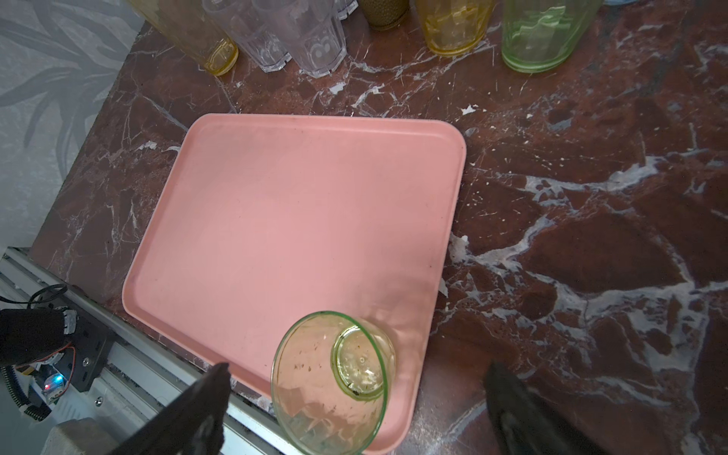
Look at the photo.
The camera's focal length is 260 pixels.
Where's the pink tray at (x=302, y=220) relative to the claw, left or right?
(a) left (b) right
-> a
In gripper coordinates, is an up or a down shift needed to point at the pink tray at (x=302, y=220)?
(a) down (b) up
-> a
